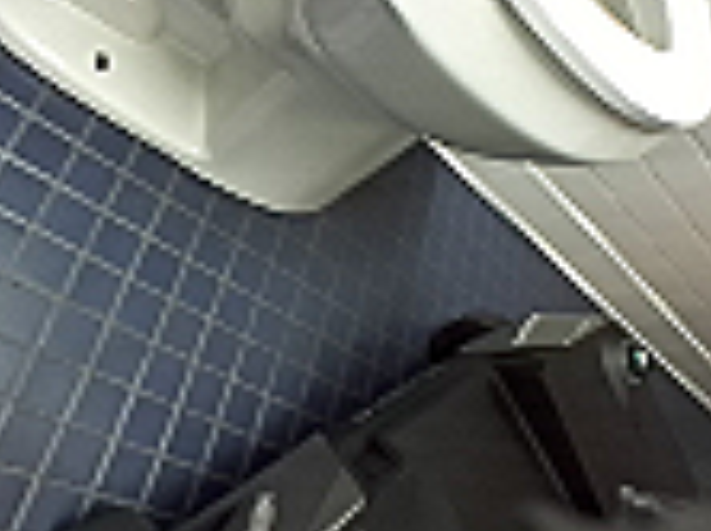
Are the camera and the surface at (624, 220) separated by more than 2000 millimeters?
nope

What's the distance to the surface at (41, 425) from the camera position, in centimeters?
about 52.0 centimeters

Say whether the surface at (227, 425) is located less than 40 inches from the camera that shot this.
yep

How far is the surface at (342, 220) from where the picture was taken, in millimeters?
about 856 millimeters

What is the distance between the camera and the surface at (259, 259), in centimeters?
about 73.5 centimeters

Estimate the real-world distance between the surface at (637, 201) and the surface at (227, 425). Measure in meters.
about 0.817 meters

